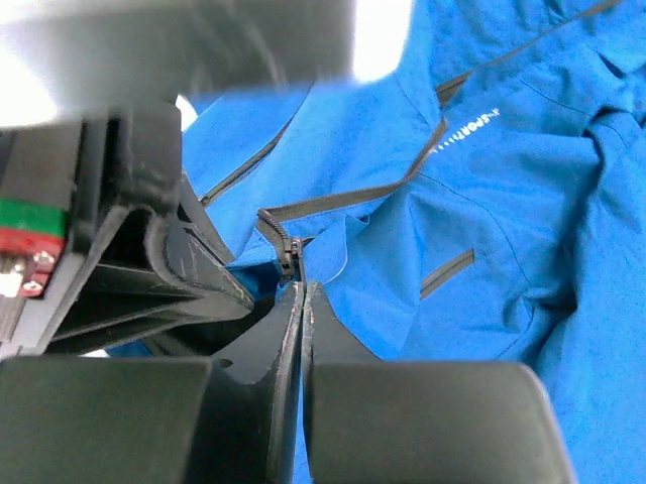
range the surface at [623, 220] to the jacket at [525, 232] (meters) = 0.086
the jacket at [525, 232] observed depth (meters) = 0.391
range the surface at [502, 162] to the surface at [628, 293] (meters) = 0.171
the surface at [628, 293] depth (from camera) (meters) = 0.355
